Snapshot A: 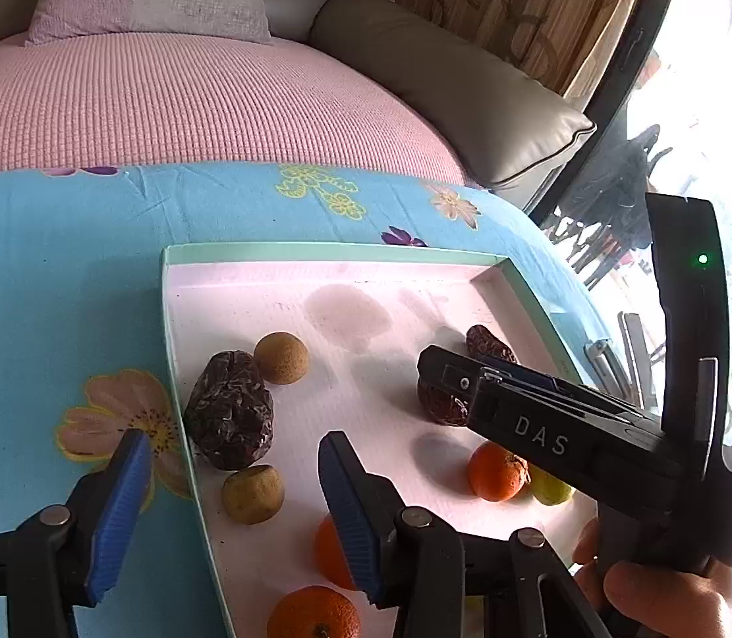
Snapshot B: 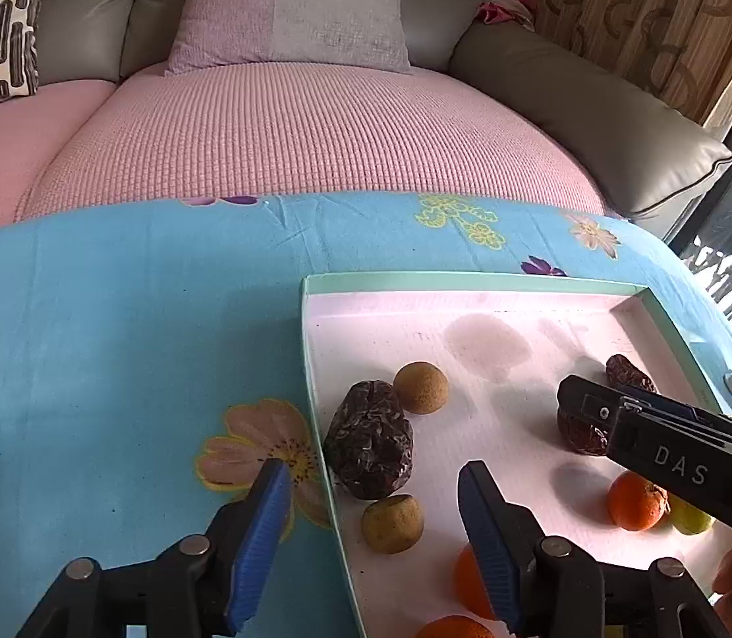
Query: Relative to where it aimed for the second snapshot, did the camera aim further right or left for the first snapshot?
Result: Right
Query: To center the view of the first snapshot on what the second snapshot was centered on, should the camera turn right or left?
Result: Left
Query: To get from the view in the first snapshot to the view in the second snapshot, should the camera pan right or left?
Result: Left
